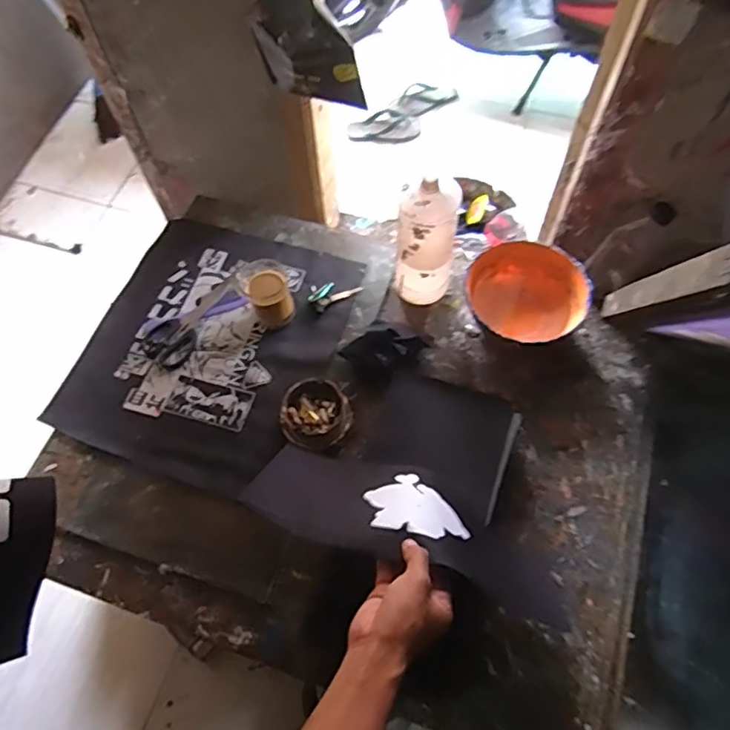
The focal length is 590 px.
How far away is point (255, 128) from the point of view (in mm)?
958

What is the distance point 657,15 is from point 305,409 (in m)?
0.60

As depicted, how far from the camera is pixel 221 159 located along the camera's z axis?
103.7cm

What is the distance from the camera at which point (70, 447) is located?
0.83 meters

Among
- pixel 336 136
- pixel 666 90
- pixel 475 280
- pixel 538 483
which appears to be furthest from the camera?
pixel 336 136

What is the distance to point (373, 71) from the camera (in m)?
2.05

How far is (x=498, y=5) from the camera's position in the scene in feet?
6.11

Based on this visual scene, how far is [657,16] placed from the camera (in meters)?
0.60

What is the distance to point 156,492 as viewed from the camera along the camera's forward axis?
0.80 meters

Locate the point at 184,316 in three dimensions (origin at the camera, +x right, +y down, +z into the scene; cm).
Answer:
(-28.0, -7.5, 91.4)

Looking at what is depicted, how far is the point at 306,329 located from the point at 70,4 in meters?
0.56

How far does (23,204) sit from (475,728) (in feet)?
6.28

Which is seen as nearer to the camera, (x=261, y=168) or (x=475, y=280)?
(x=475, y=280)

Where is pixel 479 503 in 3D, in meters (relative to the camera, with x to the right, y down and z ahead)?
(0.141, 0.170, 0.724)

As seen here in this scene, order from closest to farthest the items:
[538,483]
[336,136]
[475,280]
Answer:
[538,483] → [475,280] → [336,136]

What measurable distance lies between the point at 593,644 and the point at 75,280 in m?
1.66

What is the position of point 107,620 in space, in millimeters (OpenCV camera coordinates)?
(-564, 559, 1287)

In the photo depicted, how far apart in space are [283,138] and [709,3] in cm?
61.0

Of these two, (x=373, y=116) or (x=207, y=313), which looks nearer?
(x=207, y=313)

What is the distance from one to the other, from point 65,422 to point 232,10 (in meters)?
0.61

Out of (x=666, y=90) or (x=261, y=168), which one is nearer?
(x=666, y=90)

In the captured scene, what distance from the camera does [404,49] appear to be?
204.5cm

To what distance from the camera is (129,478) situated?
809 millimetres
